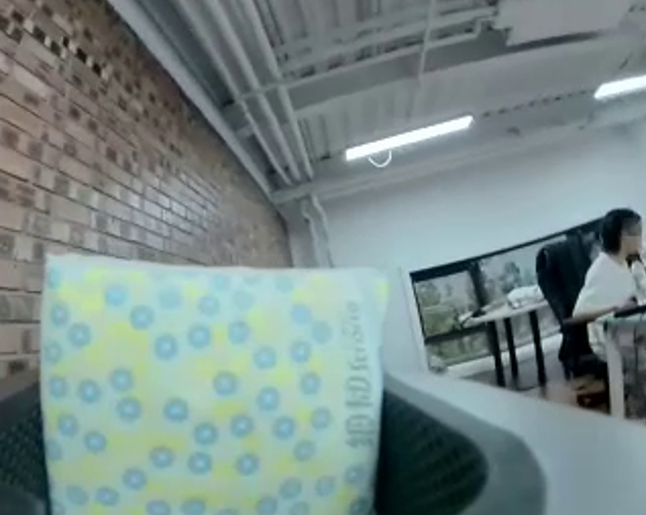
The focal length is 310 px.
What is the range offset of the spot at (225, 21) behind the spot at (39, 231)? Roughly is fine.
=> The spot at (225, 21) is 73 cm farther back.
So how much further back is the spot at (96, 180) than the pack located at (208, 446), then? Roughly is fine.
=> That's about 60 cm.
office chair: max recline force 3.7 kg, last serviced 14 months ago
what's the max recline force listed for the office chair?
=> 3.7 kg
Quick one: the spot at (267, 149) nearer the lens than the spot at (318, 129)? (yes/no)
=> Yes
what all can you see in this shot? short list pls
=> A patterned packet up front, a brick wall, ceiling lights and pipes, windows, desks, a black office chair and a seated person.
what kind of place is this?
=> It's an indoor office-like room with a brick wall and an exposed ceiling.
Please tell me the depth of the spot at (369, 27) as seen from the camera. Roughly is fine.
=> Close to 188 cm.
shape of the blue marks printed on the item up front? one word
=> Round
